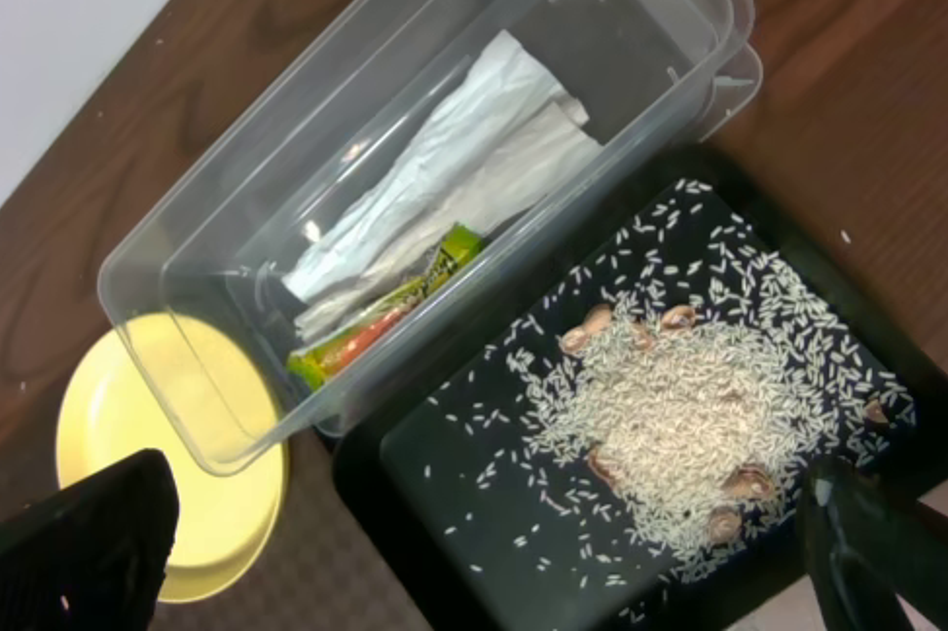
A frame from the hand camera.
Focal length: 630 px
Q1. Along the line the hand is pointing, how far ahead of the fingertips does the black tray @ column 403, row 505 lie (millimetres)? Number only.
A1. 213

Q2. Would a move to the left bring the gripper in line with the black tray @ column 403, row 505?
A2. yes

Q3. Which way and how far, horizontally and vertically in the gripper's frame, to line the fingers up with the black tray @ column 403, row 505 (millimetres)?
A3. left: 46, then down: 207

